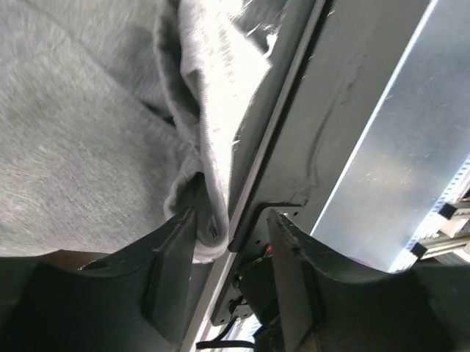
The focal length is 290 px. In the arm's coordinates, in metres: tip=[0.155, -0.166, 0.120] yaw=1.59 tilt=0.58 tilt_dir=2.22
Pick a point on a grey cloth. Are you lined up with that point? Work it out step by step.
Grey cloth: pixel (97, 170)
Spot straight below the gripper: (170, 141)
Gap right in the picture ≈ -0.058 m
Gap up in the picture ≈ 0.009 m, ignoring height (the point only appears below the landing spot because of the viewpoint)
Picture right, in the arm's axes = (cos(yaw), sin(yaw)) = (cos(1.59), sin(1.59)) = (-0.019, 1.000)
Picture up, in the arm's axes = (-sin(yaw), cos(yaw)) = (-1.000, -0.019)
Move = gap right × picture right + gap up × picture up = -0.058 × (-0.019, 1.000) + 0.009 × (-1.000, -0.019) = (-0.008, -0.058) m
Goal = tip + move = (0.155, -0.166) + (-0.008, -0.058) = (0.147, -0.224) m
Distance to move = √((-0.008)² + (-0.058)²) = 0.059 m
Lined up (within 0.02 m)? 0.059 ≥ 0.02, so no
